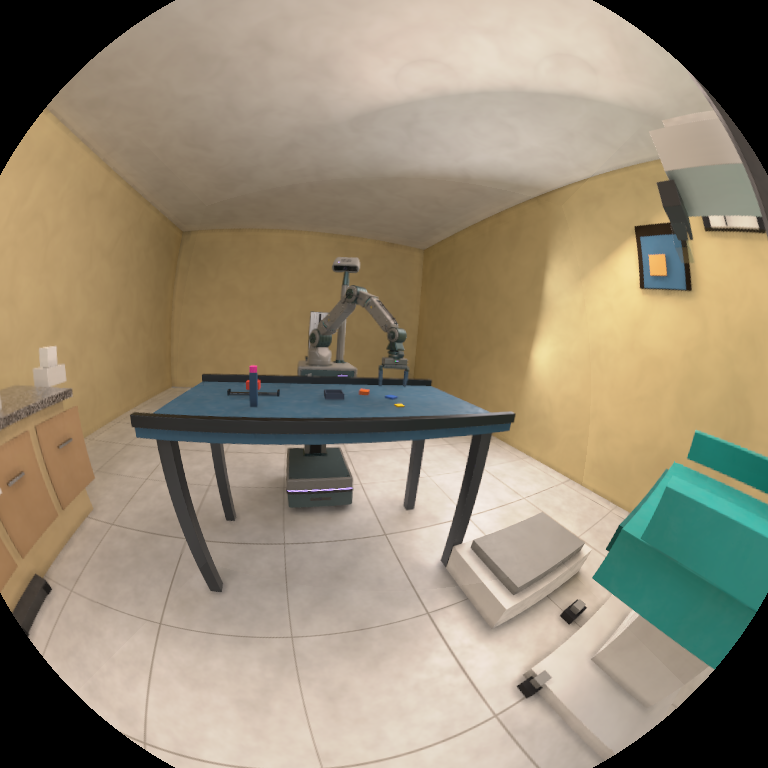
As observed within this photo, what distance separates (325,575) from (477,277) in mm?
3933

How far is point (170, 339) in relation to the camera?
152.77 inches

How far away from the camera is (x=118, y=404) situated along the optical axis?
2.267m

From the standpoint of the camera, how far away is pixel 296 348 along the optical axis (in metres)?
4.775

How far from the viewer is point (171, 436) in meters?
0.592

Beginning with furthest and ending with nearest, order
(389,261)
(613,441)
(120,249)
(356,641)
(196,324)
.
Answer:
(389,261) > (196,324) > (120,249) > (613,441) > (356,641)

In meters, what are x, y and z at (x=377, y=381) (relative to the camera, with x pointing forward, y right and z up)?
(1.517, -0.037, 0.014)

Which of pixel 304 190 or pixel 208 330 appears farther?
pixel 208 330

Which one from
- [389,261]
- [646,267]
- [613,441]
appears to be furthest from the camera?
[389,261]

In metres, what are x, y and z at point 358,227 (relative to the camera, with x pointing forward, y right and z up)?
(4.173, -0.461, 2.828)

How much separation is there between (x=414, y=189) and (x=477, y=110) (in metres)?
1.611

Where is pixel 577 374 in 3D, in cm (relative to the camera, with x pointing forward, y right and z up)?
(206.6, 186.7, 9.2)

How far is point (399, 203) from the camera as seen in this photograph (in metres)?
3.155

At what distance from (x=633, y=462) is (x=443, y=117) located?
328.0 centimetres

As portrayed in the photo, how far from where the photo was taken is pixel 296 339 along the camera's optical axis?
4.741m

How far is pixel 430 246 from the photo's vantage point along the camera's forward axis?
4.873 metres

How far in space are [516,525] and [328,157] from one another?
3.592 m

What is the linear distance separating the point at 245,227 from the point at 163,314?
2.223 metres

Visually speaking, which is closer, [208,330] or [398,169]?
[398,169]

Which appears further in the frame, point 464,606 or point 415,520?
point 415,520

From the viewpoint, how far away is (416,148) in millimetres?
1860

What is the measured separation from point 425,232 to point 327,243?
73.85 inches

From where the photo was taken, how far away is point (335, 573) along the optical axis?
3.512ft
